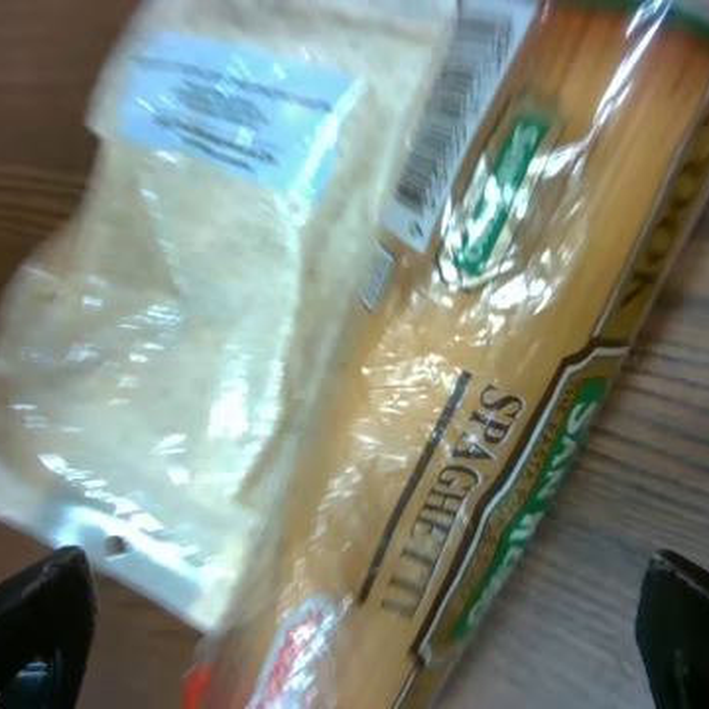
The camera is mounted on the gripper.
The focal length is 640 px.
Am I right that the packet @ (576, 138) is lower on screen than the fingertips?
No.
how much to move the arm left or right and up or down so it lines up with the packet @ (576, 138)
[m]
Correction is 0.033 meters right and 0.060 meters up.
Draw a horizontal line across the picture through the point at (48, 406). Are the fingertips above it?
No.
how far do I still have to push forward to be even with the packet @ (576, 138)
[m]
About 0.033 meters, forward only.
